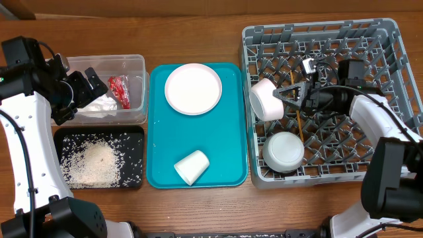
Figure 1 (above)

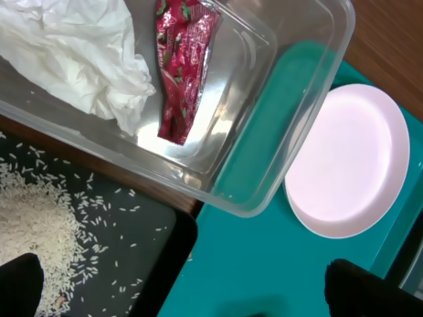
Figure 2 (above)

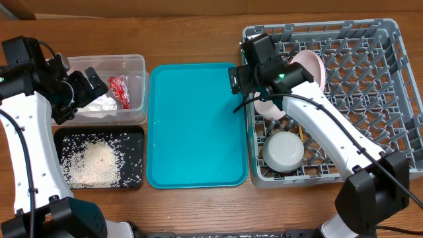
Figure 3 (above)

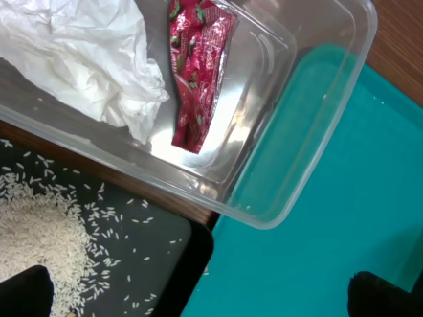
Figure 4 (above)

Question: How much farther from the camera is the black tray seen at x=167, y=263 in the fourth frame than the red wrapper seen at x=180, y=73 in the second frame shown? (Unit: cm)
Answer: 6.1 cm

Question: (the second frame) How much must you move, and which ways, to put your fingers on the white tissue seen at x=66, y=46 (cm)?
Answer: left by 9.5 cm, then up by 5.4 cm, then forward by 18.0 cm

